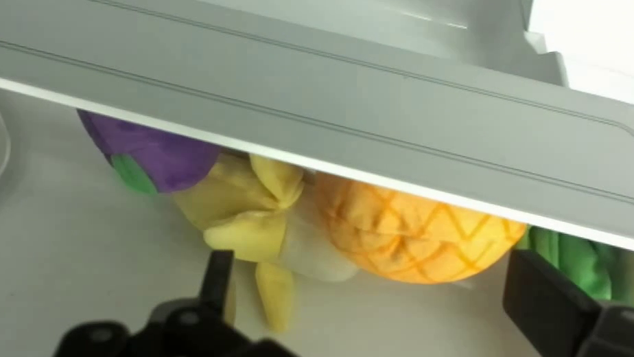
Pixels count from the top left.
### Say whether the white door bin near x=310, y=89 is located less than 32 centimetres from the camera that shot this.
Yes

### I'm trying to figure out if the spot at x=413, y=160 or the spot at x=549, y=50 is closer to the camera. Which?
The spot at x=413, y=160

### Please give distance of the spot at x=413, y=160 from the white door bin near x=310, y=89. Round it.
5 centimetres

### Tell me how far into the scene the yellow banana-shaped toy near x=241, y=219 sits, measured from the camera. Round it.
29 centimetres

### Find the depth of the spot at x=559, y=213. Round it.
20 centimetres

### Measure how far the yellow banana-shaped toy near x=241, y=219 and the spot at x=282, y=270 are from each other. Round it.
5 centimetres

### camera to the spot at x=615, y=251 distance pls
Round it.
22 centimetres

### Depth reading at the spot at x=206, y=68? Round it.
22 centimetres

